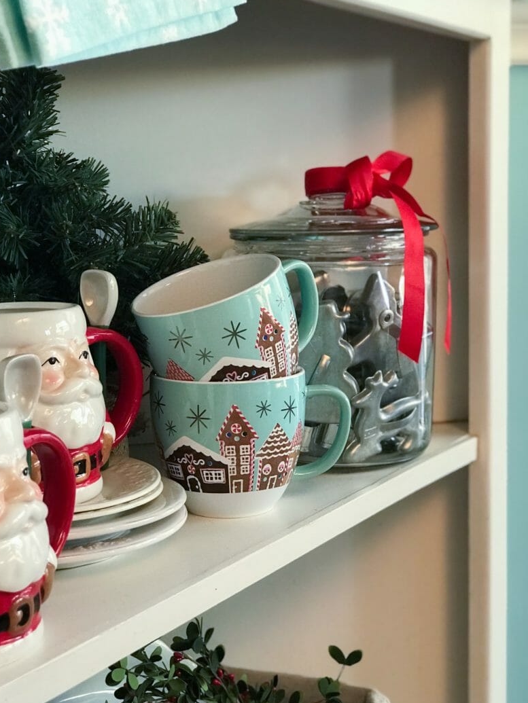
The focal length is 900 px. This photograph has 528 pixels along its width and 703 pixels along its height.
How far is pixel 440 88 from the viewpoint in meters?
0.95

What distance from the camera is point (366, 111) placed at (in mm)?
957

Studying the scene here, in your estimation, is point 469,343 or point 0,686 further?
point 469,343

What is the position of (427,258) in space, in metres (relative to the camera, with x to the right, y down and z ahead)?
(0.15, -0.08, 0.81)

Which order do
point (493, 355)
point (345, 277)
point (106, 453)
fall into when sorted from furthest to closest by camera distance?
point (493, 355), point (345, 277), point (106, 453)

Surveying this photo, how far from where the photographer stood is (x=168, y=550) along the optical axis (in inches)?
21.8

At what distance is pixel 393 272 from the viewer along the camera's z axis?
0.76m

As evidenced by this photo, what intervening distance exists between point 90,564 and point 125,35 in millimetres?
296

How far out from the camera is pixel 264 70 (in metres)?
0.90

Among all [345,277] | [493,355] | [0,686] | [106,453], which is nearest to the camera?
[0,686]

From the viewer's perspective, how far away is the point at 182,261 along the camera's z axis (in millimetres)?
686

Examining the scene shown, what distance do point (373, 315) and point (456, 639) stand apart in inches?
18.4

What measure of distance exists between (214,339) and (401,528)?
519mm

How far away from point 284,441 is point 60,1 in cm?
31

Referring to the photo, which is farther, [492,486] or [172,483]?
[492,486]

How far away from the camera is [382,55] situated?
954 mm

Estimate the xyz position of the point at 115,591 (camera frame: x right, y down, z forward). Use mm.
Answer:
(-81, 131, 491)

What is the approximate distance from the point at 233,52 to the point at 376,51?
170 mm

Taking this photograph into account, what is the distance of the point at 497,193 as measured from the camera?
866 mm

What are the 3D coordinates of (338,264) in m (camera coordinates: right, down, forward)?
(0.06, -0.07, 0.75)

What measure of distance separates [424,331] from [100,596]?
1.31ft

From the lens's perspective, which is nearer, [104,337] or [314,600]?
[104,337]

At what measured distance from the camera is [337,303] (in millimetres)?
735
